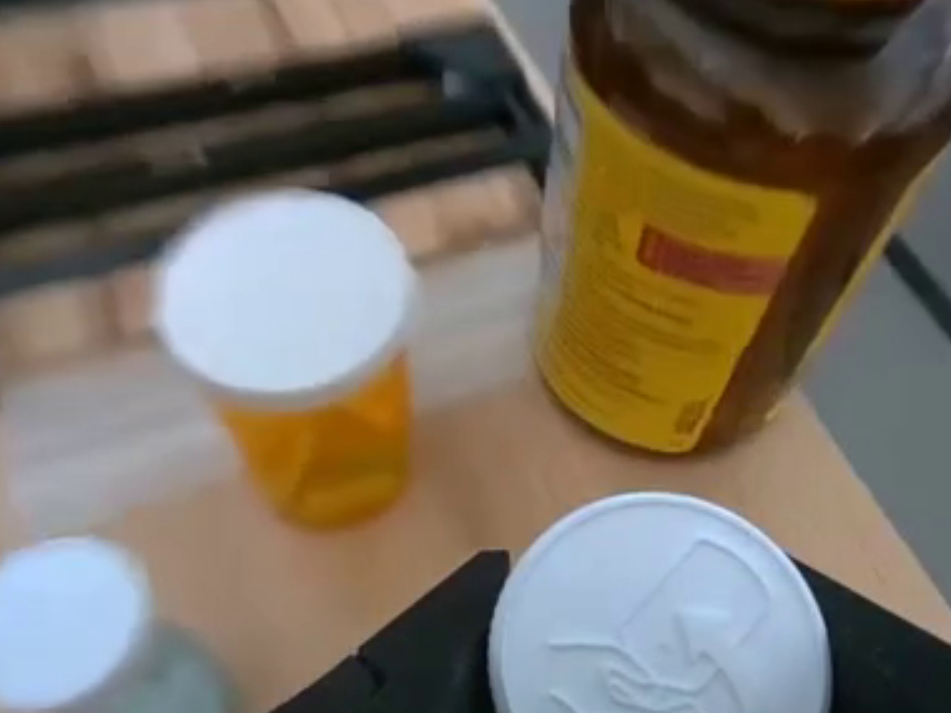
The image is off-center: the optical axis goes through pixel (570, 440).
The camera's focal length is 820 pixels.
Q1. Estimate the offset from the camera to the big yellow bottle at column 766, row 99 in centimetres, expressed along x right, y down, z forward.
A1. 3.0, -5.2, 12.2

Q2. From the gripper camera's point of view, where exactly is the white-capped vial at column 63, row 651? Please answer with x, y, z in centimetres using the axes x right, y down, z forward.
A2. -7.1, 2.9, 11.3

